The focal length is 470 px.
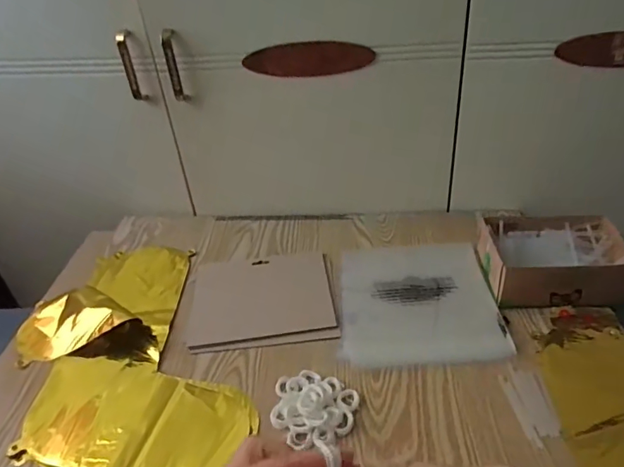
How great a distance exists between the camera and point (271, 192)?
2.809 ft

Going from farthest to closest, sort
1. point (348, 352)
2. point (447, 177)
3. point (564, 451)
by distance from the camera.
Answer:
point (447, 177), point (348, 352), point (564, 451)

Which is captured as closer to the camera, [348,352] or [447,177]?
[348,352]

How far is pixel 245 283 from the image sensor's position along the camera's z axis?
0.70m

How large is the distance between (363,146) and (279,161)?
152 millimetres

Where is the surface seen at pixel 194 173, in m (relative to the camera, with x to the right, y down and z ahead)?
(-0.207, -0.107, 0.840)

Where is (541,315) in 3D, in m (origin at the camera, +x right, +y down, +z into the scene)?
(0.311, 0.112, 0.613)

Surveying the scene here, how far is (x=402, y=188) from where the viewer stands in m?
0.81

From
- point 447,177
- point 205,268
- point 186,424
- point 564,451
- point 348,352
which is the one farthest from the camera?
point 447,177

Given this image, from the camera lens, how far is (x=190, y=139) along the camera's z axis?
80.7 centimetres

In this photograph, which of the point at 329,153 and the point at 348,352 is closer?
the point at 348,352

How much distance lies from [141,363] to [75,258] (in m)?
0.28

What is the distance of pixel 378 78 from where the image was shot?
28.71 inches

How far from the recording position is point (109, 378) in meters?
0.58

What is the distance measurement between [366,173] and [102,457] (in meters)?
0.56

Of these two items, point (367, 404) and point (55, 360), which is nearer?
point (367, 404)

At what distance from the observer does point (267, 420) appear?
512mm

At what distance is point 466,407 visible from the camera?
50.7cm

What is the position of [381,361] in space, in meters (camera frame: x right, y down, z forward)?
(0.086, 0.158, 0.571)

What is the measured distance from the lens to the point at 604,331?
57.6cm

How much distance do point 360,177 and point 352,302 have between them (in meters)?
0.26

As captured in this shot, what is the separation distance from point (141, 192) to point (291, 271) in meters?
0.36

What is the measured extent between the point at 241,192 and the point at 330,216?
166mm
